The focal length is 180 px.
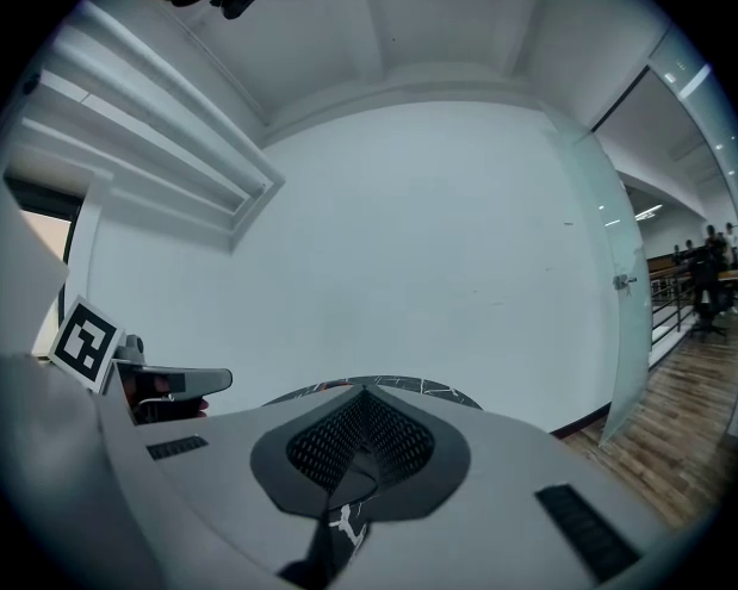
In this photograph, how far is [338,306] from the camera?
94.1 cm

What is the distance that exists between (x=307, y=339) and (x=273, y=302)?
0.310 m

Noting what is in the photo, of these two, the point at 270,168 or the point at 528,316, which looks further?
the point at 270,168

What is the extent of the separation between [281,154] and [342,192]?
2.263 feet

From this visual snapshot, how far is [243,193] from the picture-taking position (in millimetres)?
1060

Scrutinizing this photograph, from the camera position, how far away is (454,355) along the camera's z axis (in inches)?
32.17

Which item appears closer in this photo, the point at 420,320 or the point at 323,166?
the point at 420,320

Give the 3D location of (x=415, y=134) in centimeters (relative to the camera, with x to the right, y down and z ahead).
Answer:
(30.3, -106.1, 93.1)

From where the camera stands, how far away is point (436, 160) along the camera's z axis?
2.952 ft

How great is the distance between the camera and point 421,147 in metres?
0.920

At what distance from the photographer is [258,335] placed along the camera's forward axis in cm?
101.1

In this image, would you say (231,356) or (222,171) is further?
(231,356)

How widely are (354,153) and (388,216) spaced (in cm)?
53.0

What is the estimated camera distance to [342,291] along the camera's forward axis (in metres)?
0.943

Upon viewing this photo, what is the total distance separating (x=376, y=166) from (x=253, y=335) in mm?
1299

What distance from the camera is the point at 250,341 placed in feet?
3.338

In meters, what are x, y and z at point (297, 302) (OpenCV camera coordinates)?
(-0.406, 0.041, 0.982)

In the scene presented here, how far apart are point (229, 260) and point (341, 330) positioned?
0.975 m

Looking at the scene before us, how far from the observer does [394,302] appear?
0.893m

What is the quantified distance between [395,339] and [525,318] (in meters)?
0.705

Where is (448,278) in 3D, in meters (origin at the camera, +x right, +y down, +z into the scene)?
(0.400, -0.084, 0.854)
